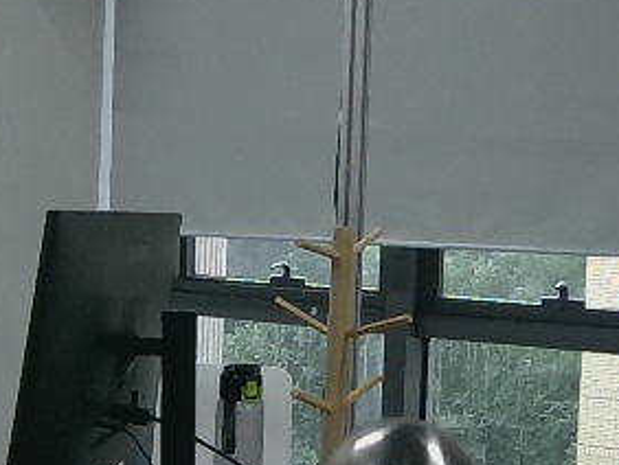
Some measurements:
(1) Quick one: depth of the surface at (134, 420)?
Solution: 1.26 m.
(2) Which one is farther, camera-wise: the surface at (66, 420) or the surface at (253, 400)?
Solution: The surface at (253, 400).
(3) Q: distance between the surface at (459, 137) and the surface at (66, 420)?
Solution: 1.76 m.
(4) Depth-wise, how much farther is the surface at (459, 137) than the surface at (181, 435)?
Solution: 1.43 m.
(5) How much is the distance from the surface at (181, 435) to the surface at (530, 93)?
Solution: 1.64 m.
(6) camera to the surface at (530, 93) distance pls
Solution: 2.55 m.
